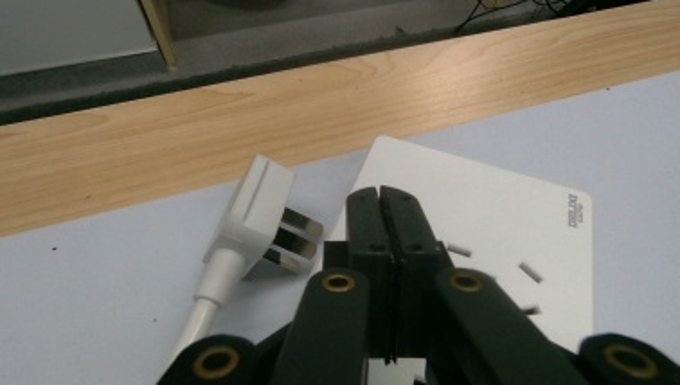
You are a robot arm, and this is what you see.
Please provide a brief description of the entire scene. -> A dark gripper with brass-coloured rings at its joints reaches over a pale work surface with a wood-grain strip along its far side. A white plug with flat metal prongs and a flat white panel with slots lie on the surface. Part of a grey floor and some dark cables are visible in the background.
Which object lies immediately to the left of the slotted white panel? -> A white plug
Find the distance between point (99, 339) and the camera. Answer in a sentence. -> It's roughly 134mm from the lens.
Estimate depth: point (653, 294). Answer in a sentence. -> That's 149mm.
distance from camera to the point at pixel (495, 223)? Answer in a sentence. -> It's 137mm away.
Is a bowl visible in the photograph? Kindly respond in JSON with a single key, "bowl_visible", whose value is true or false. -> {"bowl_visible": false}
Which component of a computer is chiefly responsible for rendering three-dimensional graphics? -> The graphics processing unit (GPU)
